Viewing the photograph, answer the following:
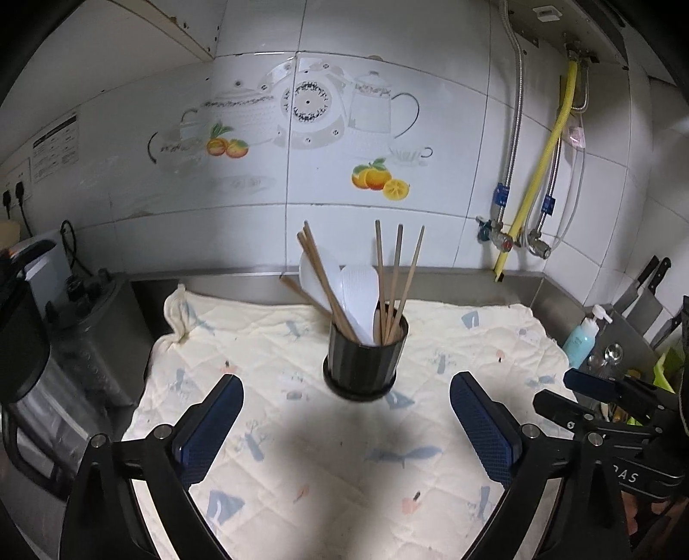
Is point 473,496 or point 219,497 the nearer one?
point 219,497

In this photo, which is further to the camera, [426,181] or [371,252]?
[371,252]

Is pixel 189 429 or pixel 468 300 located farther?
pixel 468 300

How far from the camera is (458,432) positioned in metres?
0.324

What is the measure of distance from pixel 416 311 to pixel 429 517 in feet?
1.213

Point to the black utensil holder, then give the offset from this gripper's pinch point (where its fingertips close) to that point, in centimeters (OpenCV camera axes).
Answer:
(361,362), offset (2.0, 4.4, 19.5)

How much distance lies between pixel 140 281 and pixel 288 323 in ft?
0.956

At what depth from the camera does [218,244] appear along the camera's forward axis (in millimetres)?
402

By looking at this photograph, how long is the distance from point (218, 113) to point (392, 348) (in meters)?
0.413

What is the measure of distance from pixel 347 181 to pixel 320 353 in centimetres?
28.3

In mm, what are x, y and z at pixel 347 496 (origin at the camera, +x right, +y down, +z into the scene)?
(3, 228, 244)

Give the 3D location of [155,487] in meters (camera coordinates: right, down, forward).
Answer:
(-0.049, 0.049, 0.042)

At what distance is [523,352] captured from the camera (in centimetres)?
46.2

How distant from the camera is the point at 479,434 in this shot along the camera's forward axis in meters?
0.078

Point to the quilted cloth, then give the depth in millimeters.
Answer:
(302,452), 287 millimeters

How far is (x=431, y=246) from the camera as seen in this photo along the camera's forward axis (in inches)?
18.98

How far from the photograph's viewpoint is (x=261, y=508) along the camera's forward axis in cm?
21.7

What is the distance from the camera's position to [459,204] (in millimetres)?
441

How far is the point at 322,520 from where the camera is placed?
8.46 inches
